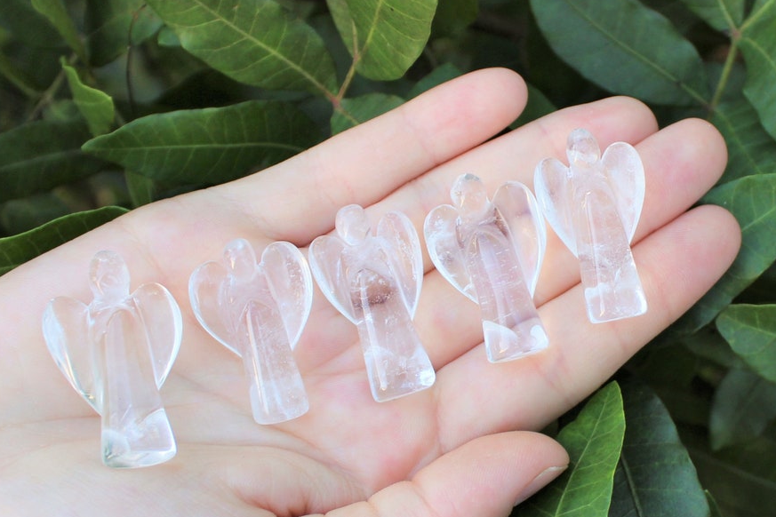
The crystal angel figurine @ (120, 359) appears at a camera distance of 28.0 centimetres.
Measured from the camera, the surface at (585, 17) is 29.4 centimetres away.
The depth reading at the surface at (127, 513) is 24.9 centimetres.
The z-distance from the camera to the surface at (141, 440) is 26.3 centimetres.
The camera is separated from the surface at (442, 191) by 31.0 centimetres.
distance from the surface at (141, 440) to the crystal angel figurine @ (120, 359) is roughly 2.3 centimetres
